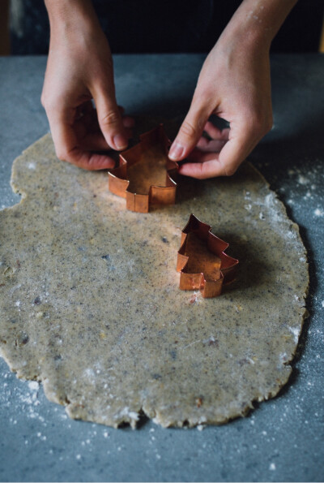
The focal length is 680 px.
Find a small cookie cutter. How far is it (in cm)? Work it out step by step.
Pixel: (146, 173)
Endpoints: (134, 210), (161, 124)
Span in the image = √((161 - 134)² + (210 - 124)²) = 90 px
Physical span ≈ 8.3 cm
Distance from the camera = focal length · physical span / span in the image = 680 · 8.3 / 90 = 62.7 cm
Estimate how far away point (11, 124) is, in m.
0.68
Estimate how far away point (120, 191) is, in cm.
61.1
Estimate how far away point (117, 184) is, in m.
0.61
